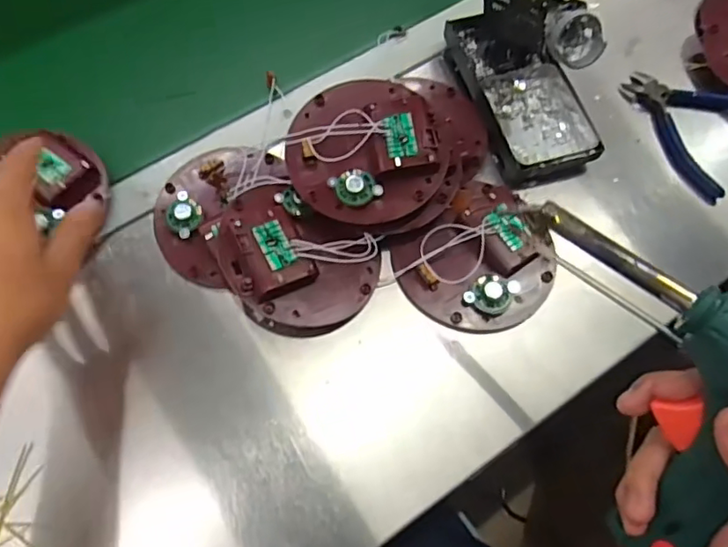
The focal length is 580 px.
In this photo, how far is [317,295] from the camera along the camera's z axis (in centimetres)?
41.7

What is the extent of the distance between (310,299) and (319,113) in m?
0.151

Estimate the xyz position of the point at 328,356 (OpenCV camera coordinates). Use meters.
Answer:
(-0.036, 0.082, 0.581)

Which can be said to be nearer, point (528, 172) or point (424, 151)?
point (424, 151)

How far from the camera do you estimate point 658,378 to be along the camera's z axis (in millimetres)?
319

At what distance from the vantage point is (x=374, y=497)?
0.562 meters

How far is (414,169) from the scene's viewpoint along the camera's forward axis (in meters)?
0.424

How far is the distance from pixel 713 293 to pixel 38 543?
46.0cm

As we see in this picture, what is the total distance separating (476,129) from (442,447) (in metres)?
0.294

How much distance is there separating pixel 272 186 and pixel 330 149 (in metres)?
0.053

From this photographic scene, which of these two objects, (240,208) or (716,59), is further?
(716,59)

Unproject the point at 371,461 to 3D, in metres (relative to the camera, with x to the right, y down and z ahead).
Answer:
(0.007, 0.181, 0.569)

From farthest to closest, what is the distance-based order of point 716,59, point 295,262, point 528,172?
1. point 716,59
2. point 528,172
3. point 295,262

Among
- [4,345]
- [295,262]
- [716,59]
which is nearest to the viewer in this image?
[4,345]

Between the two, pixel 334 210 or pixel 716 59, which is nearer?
pixel 334 210

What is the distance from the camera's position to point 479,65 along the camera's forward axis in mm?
530

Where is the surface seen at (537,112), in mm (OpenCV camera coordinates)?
(150, -140, 504)

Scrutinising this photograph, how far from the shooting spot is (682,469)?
0.309m

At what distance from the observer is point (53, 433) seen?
456mm

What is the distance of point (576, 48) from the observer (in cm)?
42.2

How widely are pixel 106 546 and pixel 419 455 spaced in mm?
279

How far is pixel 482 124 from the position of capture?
0.495 m

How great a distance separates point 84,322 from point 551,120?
0.462 metres
